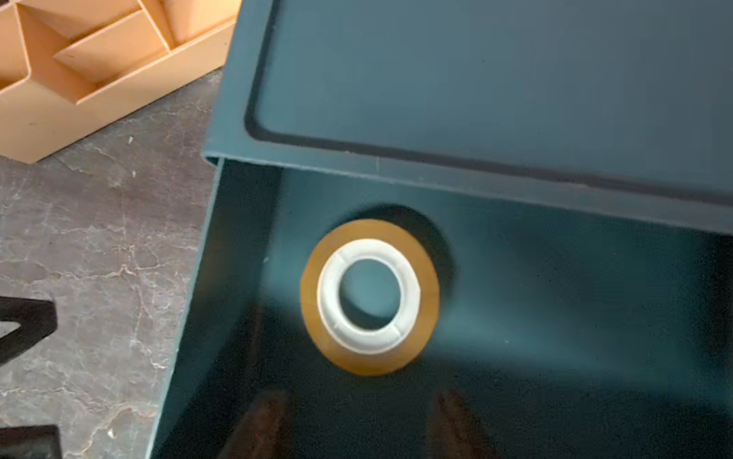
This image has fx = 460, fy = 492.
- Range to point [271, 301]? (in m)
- Roughly 0.195 metres.
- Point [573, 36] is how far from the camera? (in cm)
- Roughly 12.7 centimetres.
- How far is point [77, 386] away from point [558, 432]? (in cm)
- Roughly 34.4 centimetres.
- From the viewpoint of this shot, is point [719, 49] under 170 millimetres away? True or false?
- True.
